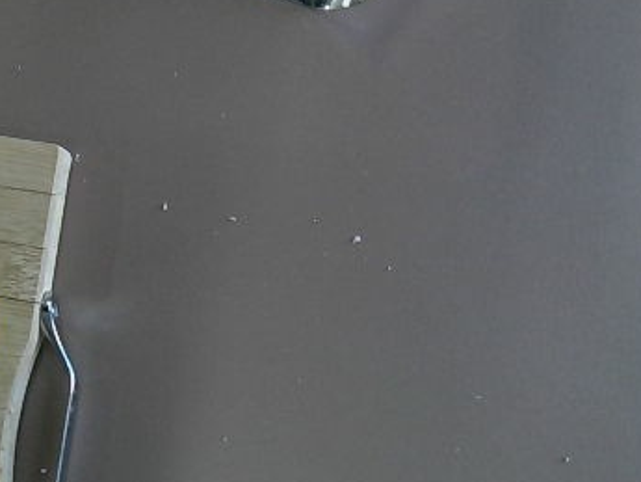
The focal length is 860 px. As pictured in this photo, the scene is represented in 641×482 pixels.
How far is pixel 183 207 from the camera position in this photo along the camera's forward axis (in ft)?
1.18

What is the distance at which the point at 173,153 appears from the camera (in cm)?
36.2

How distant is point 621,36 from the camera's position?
36.9 centimetres

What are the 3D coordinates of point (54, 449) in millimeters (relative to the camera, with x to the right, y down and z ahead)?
(-112, 88, 350)

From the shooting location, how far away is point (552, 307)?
1.183 feet

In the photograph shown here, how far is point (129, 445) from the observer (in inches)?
13.86

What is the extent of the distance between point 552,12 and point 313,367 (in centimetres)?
17.4

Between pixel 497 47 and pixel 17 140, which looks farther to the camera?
pixel 497 47

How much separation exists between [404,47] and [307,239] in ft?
0.29

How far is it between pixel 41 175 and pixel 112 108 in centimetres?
4.3

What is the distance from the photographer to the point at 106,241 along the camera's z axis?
359 millimetres

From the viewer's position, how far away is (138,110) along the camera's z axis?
14.31 inches

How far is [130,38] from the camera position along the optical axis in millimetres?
366

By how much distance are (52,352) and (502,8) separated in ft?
0.77

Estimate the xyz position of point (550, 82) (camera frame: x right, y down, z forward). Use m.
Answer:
(0.092, -0.063, 0.367)

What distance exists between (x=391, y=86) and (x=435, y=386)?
0.409 ft

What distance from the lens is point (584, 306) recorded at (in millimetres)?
361

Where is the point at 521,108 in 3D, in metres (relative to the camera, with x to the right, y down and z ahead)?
(0.080, -0.053, 0.366)

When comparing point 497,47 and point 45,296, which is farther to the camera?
point 497,47

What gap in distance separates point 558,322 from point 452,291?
4.4cm
